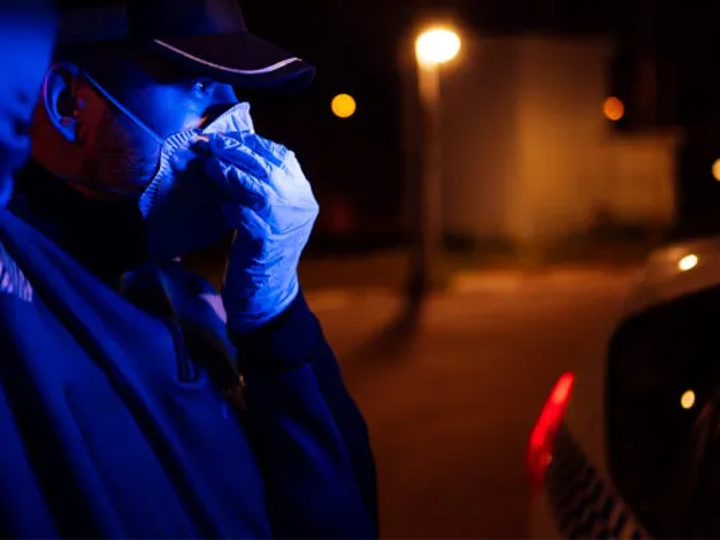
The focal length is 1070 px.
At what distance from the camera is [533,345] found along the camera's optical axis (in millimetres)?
10173

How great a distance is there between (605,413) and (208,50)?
159 centimetres

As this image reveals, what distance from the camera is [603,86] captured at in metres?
20.4

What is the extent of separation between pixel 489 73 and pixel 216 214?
16893mm

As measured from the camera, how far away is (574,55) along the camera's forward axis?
65.2 feet

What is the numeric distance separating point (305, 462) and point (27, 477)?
0.44 m

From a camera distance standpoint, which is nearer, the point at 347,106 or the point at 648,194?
the point at 347,106

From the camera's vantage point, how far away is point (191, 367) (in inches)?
59.6

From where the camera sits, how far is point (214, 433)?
1484 mm

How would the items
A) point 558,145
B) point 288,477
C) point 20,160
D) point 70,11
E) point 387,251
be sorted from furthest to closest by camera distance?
point 558,145
point 387,251
point 288,477
point 70,11
point 20,160

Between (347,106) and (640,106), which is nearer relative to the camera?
(347,106)

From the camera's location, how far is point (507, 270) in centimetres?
1691

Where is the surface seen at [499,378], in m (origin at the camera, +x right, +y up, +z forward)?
(1.13, -0.88, 8.64)

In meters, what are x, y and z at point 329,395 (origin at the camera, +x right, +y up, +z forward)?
(-0.05, -0.20, 1.67)

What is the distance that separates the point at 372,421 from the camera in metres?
7.14

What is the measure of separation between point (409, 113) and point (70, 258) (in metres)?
6.33

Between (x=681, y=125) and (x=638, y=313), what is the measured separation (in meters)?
28.2

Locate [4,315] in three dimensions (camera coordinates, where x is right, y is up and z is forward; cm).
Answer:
(-41, -5, 124)

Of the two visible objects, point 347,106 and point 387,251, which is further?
point 387,251

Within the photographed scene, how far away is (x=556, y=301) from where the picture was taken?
44.4 ft

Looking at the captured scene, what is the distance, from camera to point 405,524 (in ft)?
16.8

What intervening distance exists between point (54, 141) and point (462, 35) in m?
15.9

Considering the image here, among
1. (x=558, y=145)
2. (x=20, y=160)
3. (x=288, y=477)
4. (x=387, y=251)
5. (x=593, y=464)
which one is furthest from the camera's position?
(x=558, y=145)
